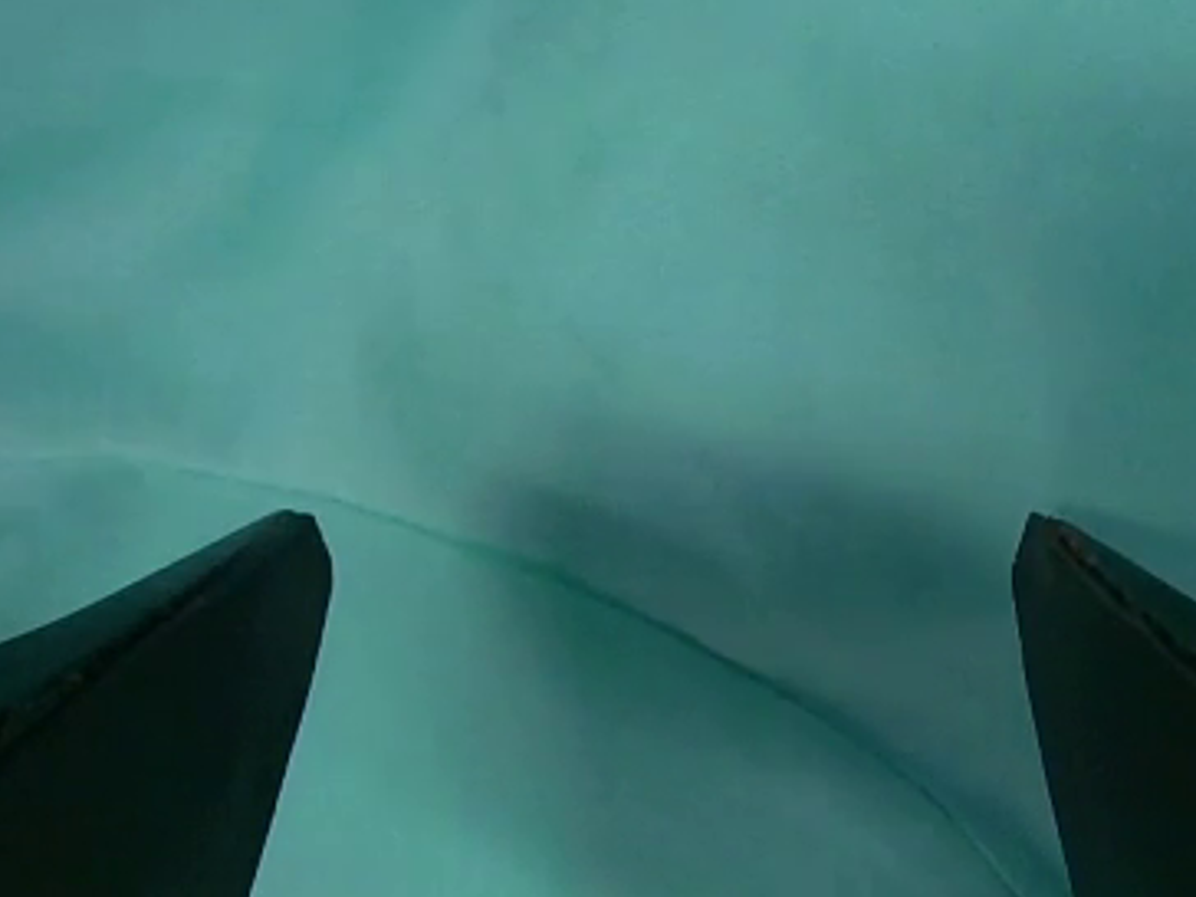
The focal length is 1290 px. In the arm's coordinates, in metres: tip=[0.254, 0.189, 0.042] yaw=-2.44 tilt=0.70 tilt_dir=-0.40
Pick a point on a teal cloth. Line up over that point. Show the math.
Teal cloth: pixel (724, 90)
Going straight down, the gripper lands at: (754, 471)
Error right in the picture ≈ -0.003 m
Error up in the picture ≈ 0.050 m
Picture right, in the arm's axes = (cos(yaw), sin(yaw)) = (cos(-2.44), sin(-2.44)) = (-0.764, -0.645)
Picture up, in the arm's axes = (-sin(yaw), cos(yaw)) = (0.645, -0.764)
Move = error right × picture right + error up × picture up = -0.003 × (-0.764, -0.645) + 0.050 × (0.645, -0.764) = (0.035, -0.036) m
Target = tip + move = (0.254, 0.189) + (0.035, -0.036) = (0.289, 0.153) m
Length of the move = √(0.035² + (-0.036)²) = 0.050 m
Lined up before the move (within 0.02 m)? 0.050 ≥ 0.02, so no
